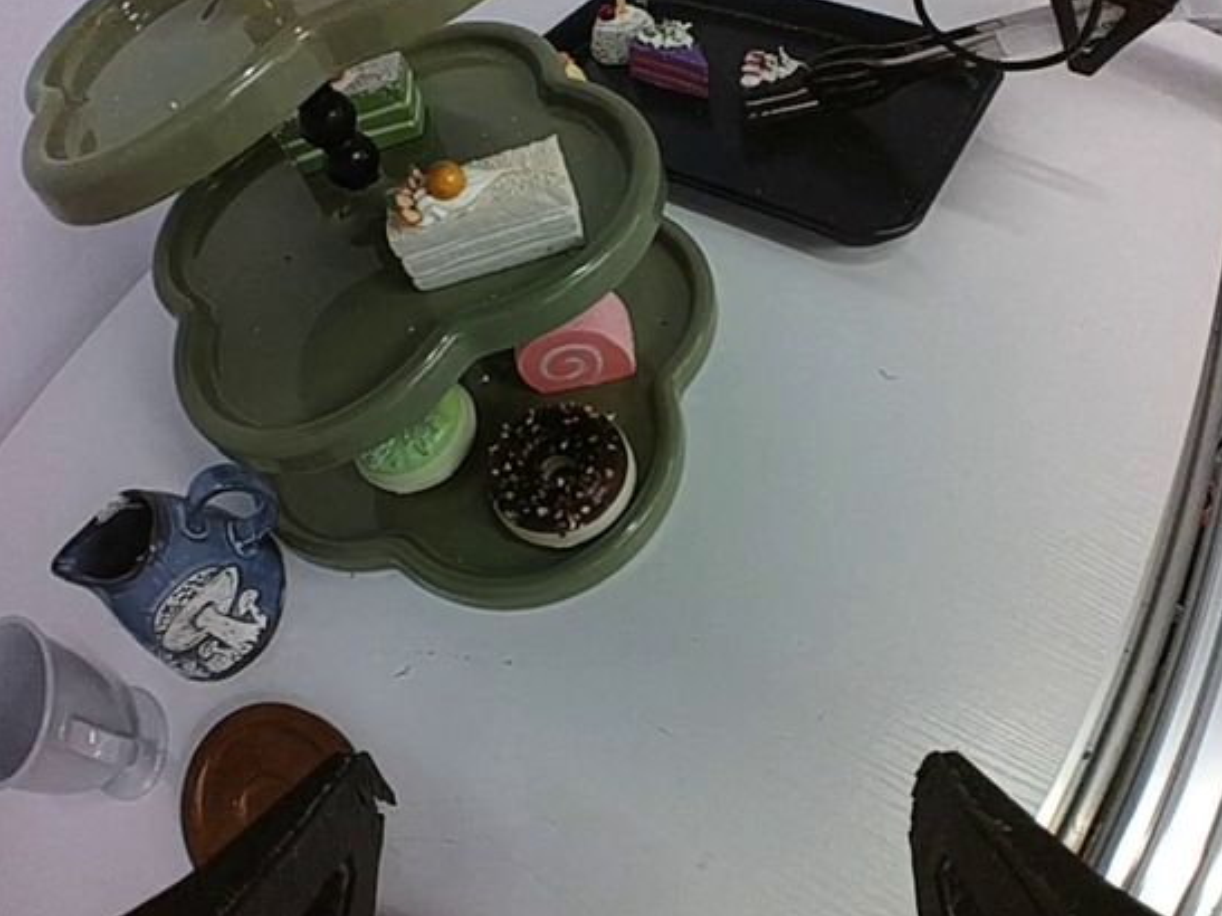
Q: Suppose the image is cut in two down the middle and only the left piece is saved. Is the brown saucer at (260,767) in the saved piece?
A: Yes.
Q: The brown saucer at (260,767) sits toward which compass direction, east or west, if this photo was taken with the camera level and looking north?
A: West.
